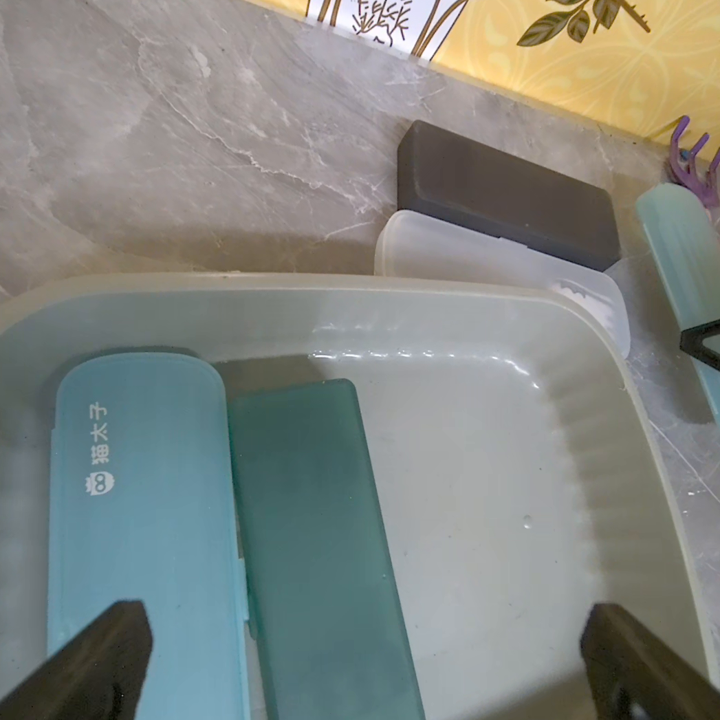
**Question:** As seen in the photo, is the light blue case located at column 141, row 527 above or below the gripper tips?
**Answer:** above

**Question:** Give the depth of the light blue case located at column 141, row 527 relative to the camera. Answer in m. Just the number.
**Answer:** 0.200

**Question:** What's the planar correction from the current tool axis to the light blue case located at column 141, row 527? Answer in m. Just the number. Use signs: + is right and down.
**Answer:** [-0.094, 0.060]

